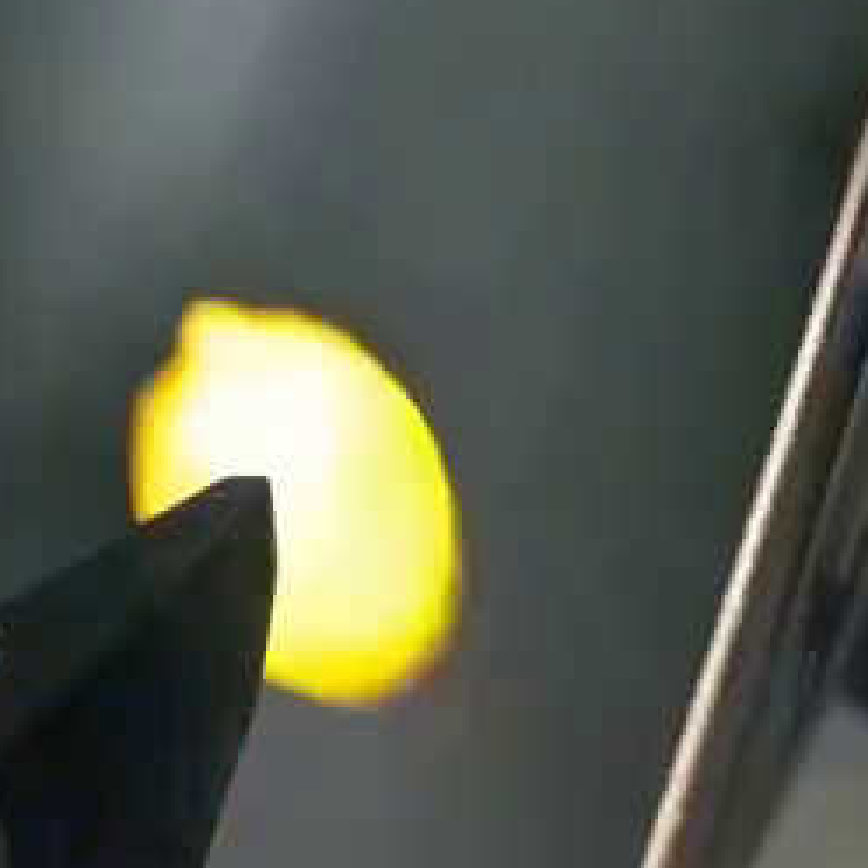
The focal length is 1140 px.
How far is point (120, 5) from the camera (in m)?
0.221
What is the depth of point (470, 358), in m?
0.243
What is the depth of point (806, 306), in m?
0.267
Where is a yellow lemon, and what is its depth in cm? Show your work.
Pixel: (267, 400)
Opposite edges: (180, 336), (435, 661)
Apparent size = sqrt((435 - 180)^2 + (661 - 336)^2) = 413 px
Physical size ≈ 7.1 cm
Depth = focal length * physical size / apparent size = 1140 * 7.1 / 413 = 19.6 cm
